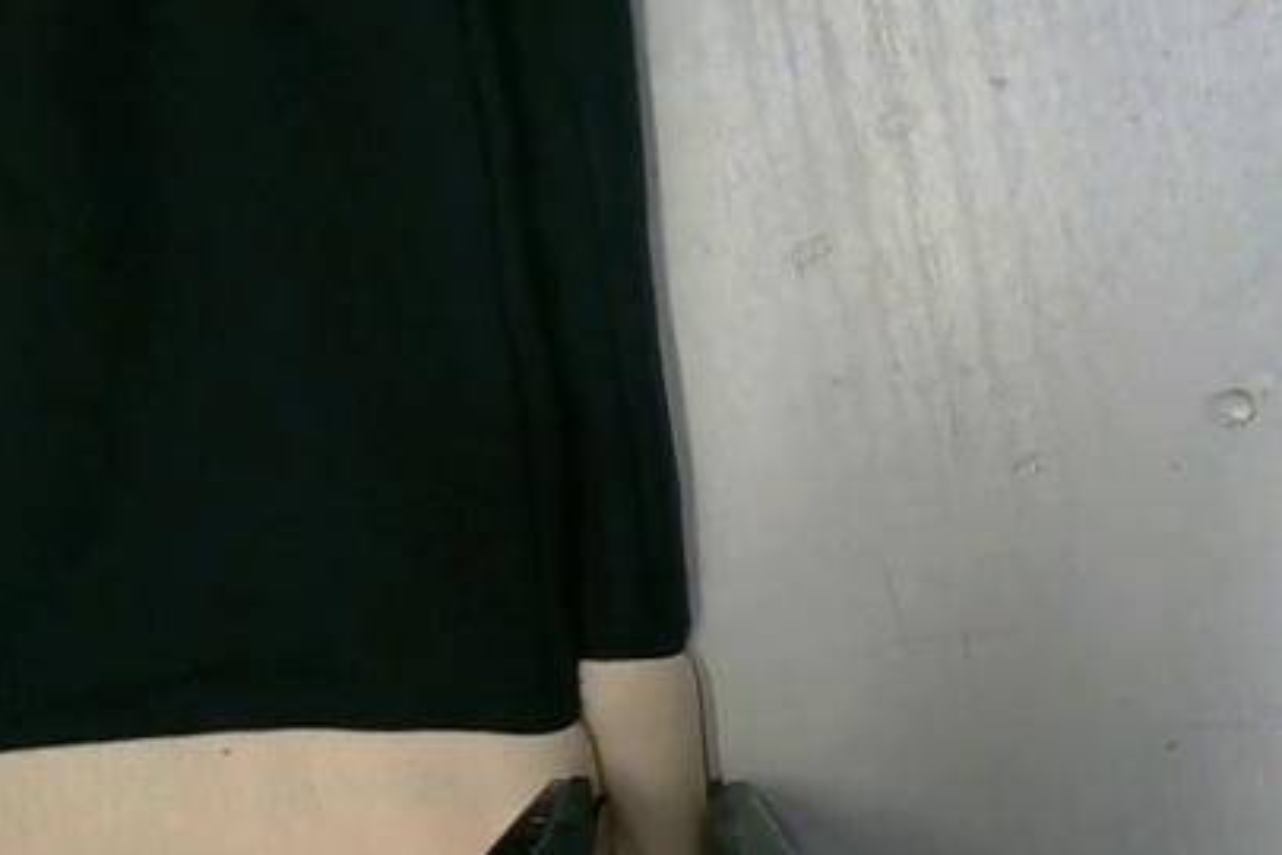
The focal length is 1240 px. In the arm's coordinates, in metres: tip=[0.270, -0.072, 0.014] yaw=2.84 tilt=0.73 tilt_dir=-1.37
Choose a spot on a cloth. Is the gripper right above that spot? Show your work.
Cloth: at (182, 425)
Where the gripper would land: (658, 796)
Gap right in the picture ≈ -0.060 m
Gap up in the picture ≈ 0.043 m
Picture right, in the arm's axes = (cos(yaw), sin(yaw)) = (cos(2.84), sin(2.84)) = (-0.955, 0.297)
Picture up, in the arm's axes = (-sin(yaw), cos(yaw)) = (-0.297, -0.955)
Move = gap right · picture right + gap up · picture up = -0.060 · (-0.955, 0.297) + 0.043 · (-0.297, -0.955) = (0.045, -0.059) m
Goal = tip + move = (0.270, -0.072) + (0.045, -0.059) = (0.315, -0.131) m
Length of the move = √(0.045² + (-0.059)²) = 0.074 m
Lined up (within 0.02 m)? 0.074 ≥ 0.02, so no
